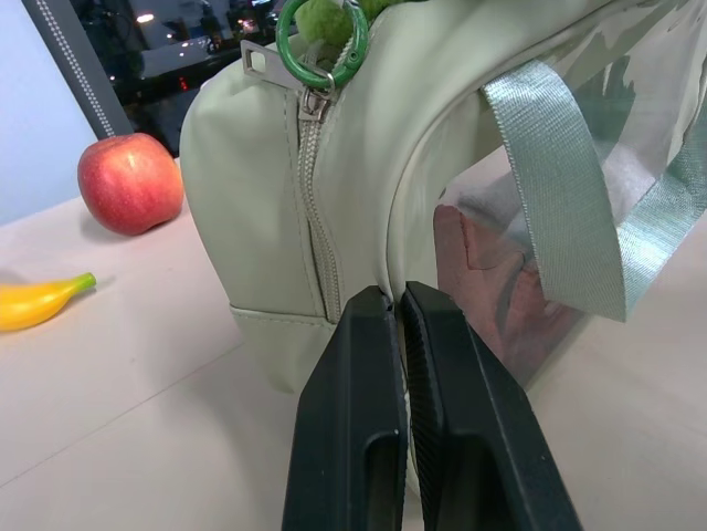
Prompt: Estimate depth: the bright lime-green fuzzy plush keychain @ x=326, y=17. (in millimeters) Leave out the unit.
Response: 117

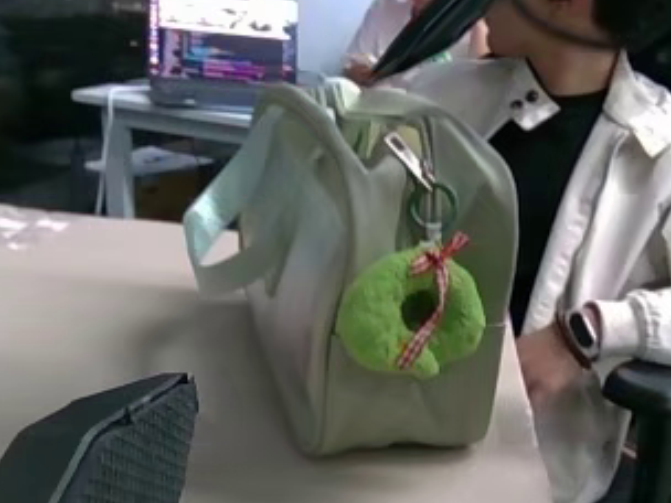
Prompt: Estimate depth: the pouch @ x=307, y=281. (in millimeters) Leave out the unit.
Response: 380

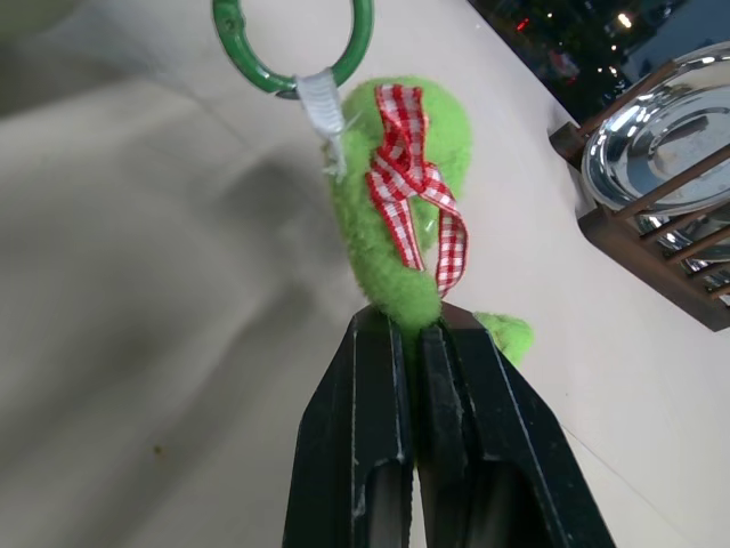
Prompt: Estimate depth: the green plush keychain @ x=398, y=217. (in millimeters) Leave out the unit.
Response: 81

